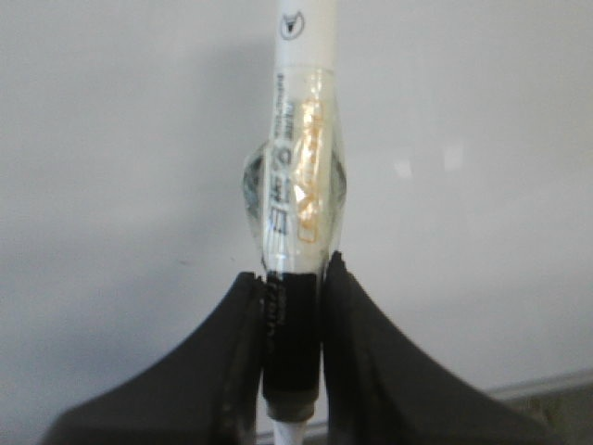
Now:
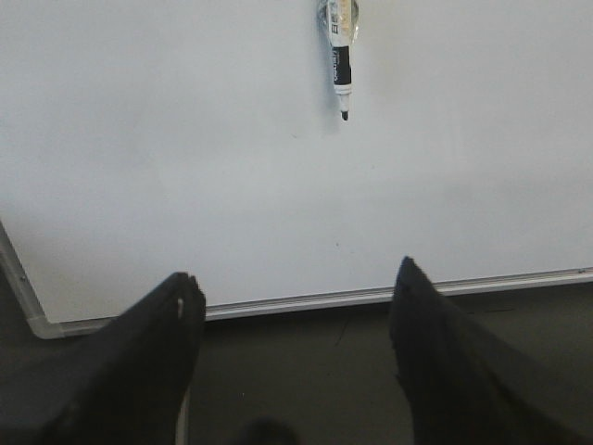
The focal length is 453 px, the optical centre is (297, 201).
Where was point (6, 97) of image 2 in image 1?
out of view
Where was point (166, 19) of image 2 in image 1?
out of view
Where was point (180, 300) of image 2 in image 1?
on the gripper
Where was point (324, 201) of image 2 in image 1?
hidden
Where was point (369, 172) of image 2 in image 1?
hidden
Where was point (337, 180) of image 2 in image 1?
hidden
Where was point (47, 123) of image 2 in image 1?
out of view
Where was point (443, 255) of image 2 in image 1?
hidden
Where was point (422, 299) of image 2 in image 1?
on the gripper
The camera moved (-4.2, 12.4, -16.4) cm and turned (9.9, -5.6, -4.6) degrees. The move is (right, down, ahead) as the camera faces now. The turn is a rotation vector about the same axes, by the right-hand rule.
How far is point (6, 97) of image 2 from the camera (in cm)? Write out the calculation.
In image 1: out of view, so can't triangulate
Estimated depth ≈ 37.3 cm
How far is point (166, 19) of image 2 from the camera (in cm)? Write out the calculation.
In image 1: out of view, so can't triangulate
Estimated depth ≈ 35.0 cm
